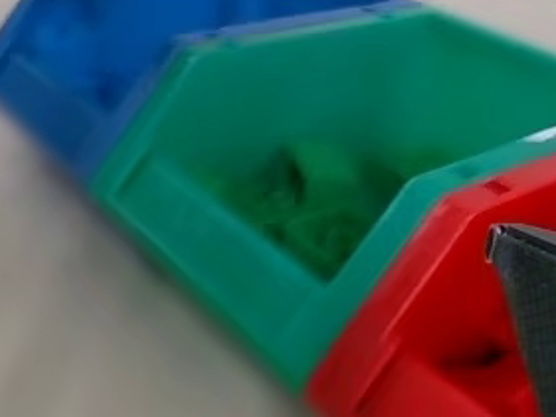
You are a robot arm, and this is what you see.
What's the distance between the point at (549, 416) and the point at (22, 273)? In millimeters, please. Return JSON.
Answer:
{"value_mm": 224}
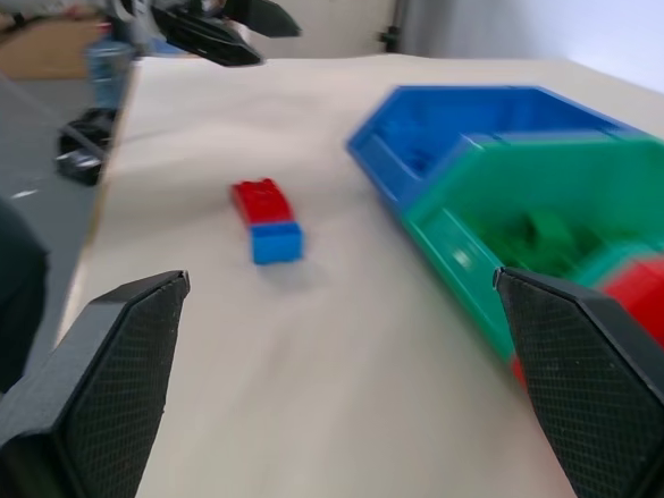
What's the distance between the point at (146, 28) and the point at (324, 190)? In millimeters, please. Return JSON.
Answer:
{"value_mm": 178}
